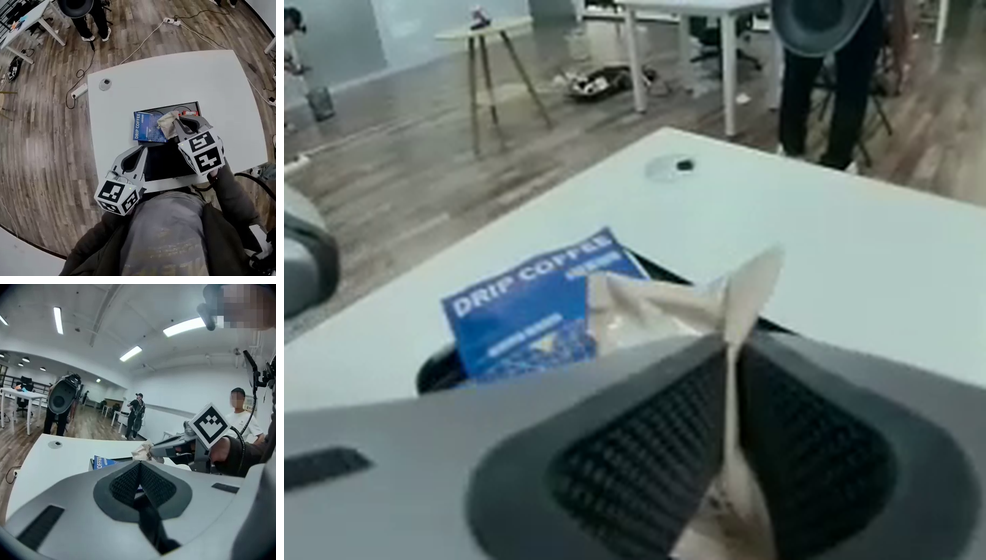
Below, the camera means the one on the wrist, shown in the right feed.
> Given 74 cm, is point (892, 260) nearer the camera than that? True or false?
True.
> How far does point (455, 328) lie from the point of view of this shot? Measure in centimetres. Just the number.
20.5
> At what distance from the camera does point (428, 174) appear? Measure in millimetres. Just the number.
2300
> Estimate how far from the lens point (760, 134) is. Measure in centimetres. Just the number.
203.5
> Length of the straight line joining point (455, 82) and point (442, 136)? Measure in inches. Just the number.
53.0
